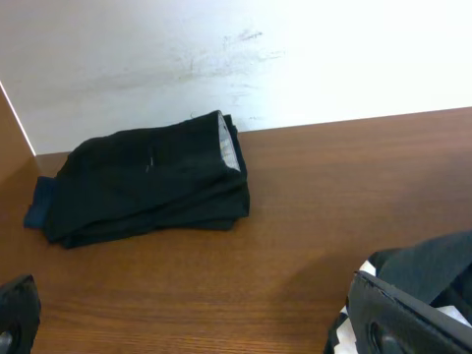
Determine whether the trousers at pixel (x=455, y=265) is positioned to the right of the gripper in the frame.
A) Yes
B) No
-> A
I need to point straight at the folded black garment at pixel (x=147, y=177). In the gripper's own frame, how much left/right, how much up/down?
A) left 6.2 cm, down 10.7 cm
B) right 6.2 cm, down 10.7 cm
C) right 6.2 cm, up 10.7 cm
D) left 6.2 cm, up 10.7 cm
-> A
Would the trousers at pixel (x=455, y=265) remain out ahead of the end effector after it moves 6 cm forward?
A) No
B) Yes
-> B
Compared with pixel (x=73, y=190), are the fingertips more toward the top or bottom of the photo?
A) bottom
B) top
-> A
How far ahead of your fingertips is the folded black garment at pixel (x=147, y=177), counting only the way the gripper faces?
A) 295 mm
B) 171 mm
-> A
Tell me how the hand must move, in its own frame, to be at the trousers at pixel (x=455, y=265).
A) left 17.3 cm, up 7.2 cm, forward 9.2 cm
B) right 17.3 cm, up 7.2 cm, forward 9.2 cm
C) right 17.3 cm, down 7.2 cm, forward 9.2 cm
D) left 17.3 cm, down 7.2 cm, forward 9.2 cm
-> C
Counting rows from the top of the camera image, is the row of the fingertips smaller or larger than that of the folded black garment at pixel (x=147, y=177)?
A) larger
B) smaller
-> A
